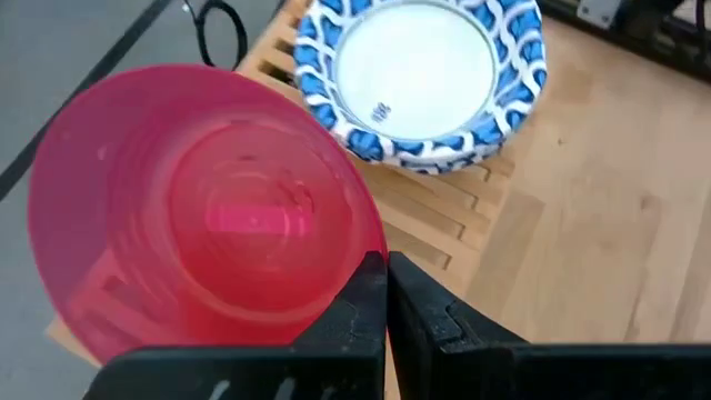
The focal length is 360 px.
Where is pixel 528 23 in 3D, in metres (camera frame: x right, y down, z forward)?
(0.122, -0.129, 0.257)

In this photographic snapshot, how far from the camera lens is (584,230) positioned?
458 millimetres

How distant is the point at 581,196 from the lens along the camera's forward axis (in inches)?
18.38

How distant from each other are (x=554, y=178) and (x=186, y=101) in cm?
47.1

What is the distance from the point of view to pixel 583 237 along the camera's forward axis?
17.99 inches

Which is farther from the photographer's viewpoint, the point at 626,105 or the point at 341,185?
the point at 626,105

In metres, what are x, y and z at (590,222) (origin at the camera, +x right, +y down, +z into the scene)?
(0.299, 0.025, 0.460)

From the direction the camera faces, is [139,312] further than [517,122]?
No

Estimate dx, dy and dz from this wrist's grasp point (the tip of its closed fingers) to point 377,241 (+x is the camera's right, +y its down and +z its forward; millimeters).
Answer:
(-4, -6, 18)

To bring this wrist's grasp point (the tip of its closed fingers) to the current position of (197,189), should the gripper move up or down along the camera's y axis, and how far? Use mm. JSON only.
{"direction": "up", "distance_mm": 25}

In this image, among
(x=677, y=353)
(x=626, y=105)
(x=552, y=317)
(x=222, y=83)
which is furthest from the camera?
(x=626, y=105)

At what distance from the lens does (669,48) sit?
0.503 metres

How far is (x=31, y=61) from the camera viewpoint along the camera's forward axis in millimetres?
1533

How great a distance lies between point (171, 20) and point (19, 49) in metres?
0.655

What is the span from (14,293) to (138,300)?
1.525m

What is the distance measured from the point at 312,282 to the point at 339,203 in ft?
0.111

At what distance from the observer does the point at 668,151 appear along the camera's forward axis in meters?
0.479

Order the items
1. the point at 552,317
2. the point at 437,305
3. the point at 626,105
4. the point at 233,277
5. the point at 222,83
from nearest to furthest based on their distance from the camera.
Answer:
1. the point at 437,305
2. the point at 222,83
3. the point at 233,277
4. the point at 552,317
5. the point at 626,105

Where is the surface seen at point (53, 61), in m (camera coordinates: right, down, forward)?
(-1.318, -0.612, 1.536)

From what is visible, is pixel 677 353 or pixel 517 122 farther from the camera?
pixel 517 122

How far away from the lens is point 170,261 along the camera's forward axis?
0.493 feet

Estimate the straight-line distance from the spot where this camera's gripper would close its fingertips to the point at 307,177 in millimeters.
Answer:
50

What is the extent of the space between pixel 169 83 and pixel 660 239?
22.17 inches

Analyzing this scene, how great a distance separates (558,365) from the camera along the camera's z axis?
0.035 meters

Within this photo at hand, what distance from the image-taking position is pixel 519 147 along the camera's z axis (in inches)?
19.05

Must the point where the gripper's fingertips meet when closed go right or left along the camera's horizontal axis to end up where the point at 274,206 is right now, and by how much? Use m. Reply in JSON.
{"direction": "left", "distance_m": 0.043}

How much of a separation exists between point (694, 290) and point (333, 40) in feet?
1.701
